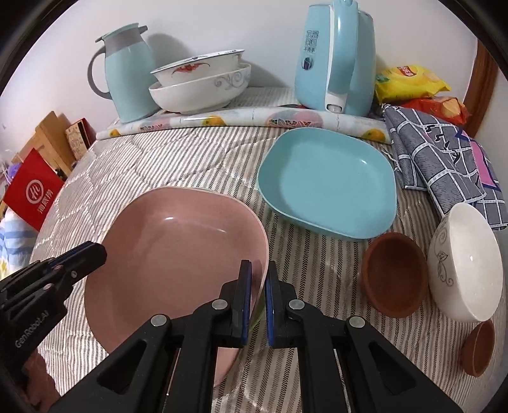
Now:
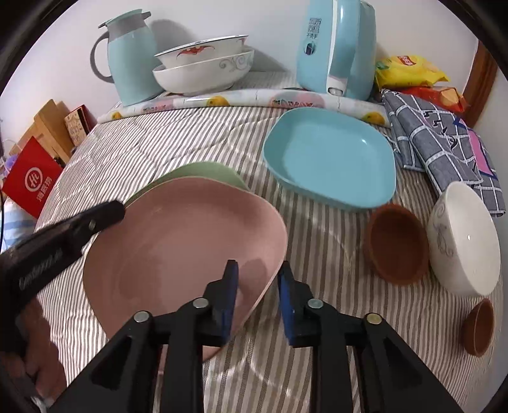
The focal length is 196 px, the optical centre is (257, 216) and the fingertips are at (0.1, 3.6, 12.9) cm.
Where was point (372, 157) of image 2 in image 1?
[372, 180]
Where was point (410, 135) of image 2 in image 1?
[411, 153]
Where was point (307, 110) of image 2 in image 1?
[305, 130]
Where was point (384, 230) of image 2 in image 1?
[383, 259]
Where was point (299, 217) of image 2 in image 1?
[295, 249]
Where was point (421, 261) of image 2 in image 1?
[420, 289]
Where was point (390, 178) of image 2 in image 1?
[391, 202]
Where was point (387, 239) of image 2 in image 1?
[385, 267]
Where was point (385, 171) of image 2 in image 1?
[385, 195]
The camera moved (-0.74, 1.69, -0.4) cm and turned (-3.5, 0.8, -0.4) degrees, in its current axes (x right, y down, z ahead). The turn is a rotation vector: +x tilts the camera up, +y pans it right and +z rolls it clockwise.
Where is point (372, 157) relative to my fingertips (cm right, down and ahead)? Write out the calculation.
In image 1: (372, 180)
Lens distortion: too large to triangulate
Depth ≈ 20.1 cm
Right of the camera ≈ 13.9 cm
Down from the camera ≈ -7.1 cm
From the fingertips = (right, down, depth) − fingertips = (13.9, -7.1, 20.1) − (0.1, 3.6, 12.9) = (13.8, -10.7, 7.2) cm
Between the fingers? no
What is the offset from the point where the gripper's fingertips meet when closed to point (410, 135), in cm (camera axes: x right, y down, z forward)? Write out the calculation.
In image 1: (411, 153)
Lens distortion: too large to triangulate
Depth ≈ 17.9 cm
Right of the camera ≈ 19.6 cm
Down from the camera ≈ -10.5 cm
From the fingertips = (right, down, depth) − fingertips = (19.6, -10.5, 17.9) − (0.1, 3.6, 12.9) = (19.5, -14.1, 5.0) cm
Between the fingers? no
